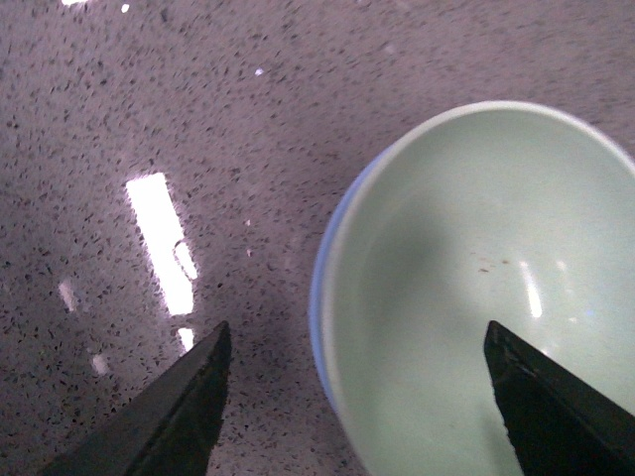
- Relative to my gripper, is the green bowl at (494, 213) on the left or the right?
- right
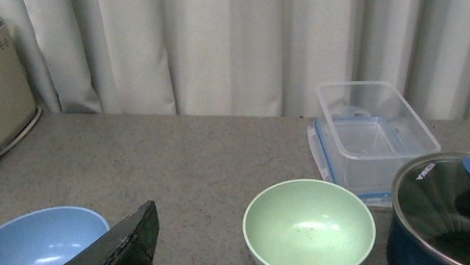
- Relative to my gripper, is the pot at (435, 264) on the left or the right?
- right
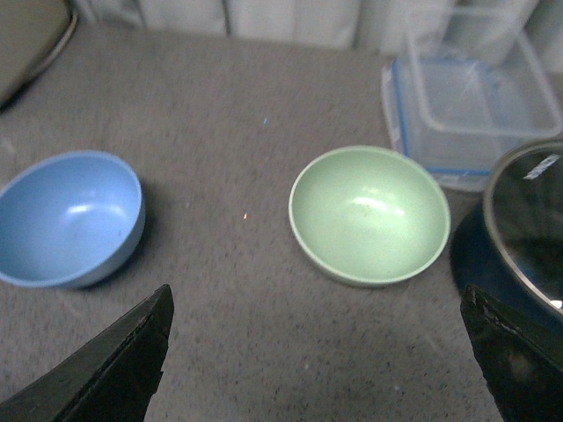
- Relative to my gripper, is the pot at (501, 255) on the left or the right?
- right
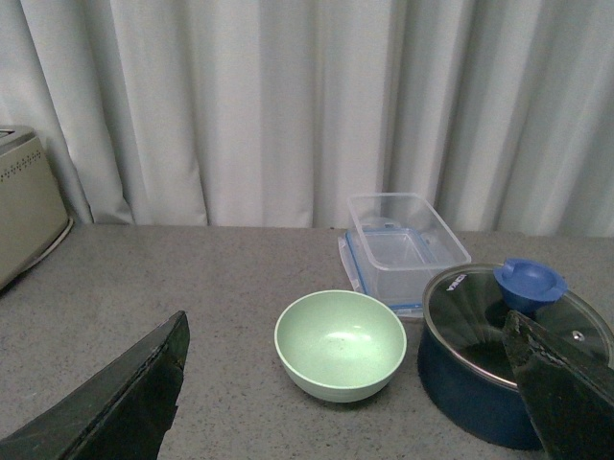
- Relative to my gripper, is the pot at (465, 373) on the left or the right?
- right
